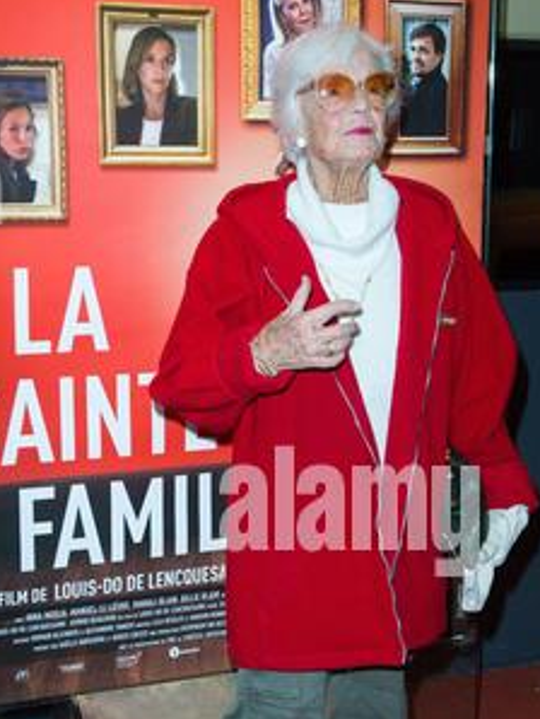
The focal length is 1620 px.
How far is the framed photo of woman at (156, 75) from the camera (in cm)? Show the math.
Opposite edges: (156, 5), (156, 167)
True size ≈ 26.4 cm
Size in pixels = 167 − 5 = 162 px
Depth = focal length × true size / size in pixels = 1620 × 26.4 / 162 = 264.0 cm
